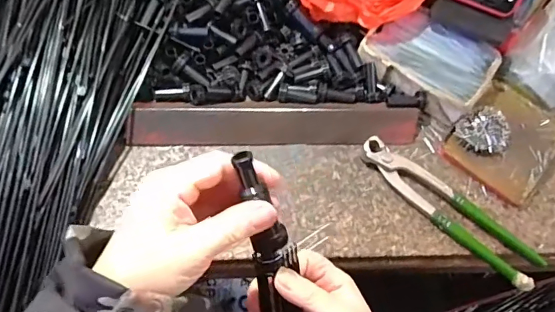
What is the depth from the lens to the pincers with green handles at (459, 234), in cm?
43.2
